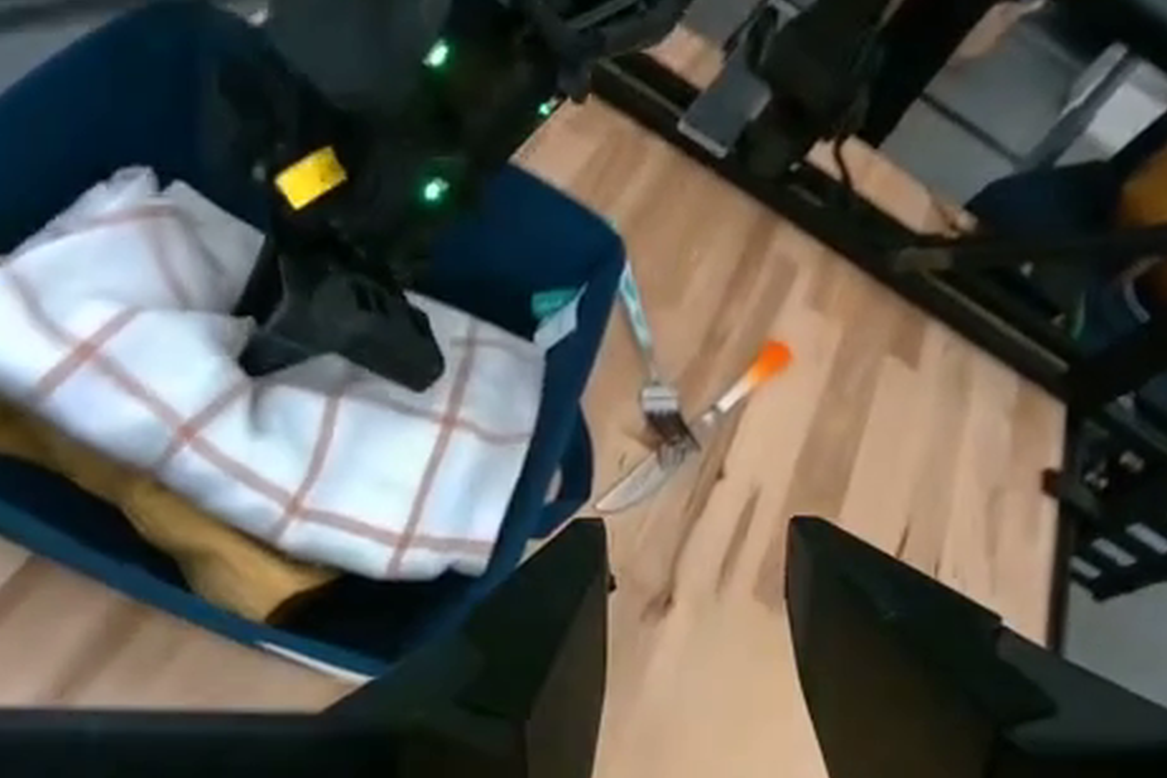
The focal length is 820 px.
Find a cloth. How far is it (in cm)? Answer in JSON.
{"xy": [357, 468], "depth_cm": 41.6}
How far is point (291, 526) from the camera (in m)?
0.384
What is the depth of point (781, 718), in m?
0.517
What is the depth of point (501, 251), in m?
0.515
